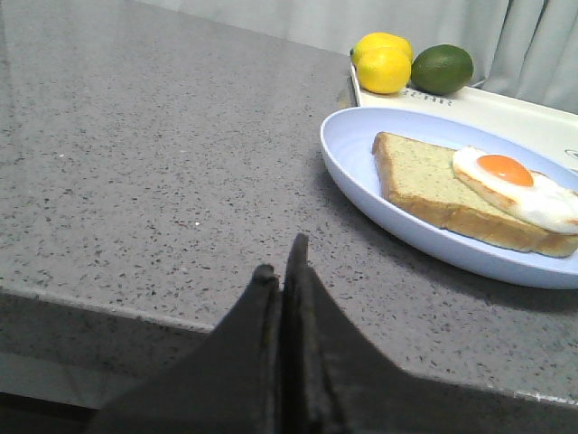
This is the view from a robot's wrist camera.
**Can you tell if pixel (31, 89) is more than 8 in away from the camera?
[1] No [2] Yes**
2

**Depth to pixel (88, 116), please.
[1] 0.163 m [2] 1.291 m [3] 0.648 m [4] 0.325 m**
4

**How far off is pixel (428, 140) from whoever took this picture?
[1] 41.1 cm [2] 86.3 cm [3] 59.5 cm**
1

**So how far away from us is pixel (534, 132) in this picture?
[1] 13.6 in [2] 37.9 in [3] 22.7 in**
3

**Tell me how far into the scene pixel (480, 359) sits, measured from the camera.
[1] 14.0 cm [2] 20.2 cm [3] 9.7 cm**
2

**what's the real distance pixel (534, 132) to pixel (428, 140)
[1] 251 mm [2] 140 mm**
1

